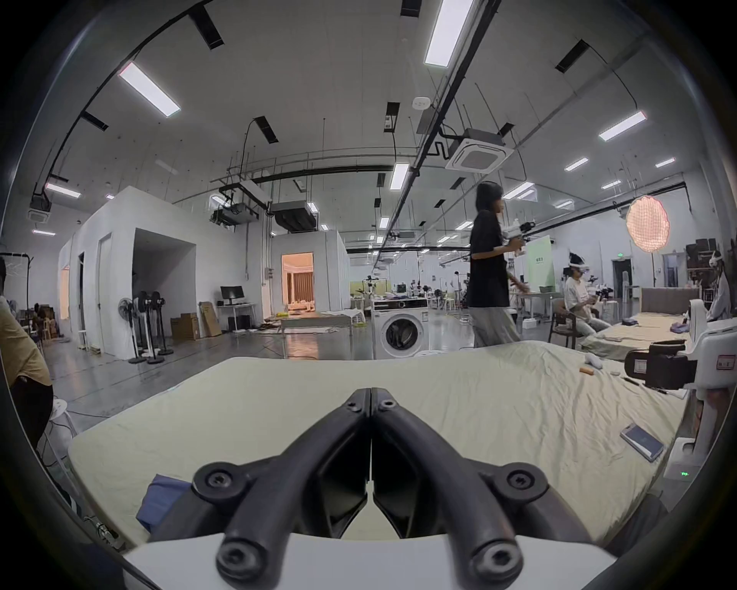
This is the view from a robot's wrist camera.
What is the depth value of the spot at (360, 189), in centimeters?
Approximately 841.2cm.

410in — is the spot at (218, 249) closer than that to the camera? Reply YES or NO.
YES

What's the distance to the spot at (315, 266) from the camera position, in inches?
Maybe 280.8in.

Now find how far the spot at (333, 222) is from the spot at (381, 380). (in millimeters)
My estimate is 9374mm.

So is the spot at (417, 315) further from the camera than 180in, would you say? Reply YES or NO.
NO

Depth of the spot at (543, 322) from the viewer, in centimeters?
I'd estimate 410.5cm.

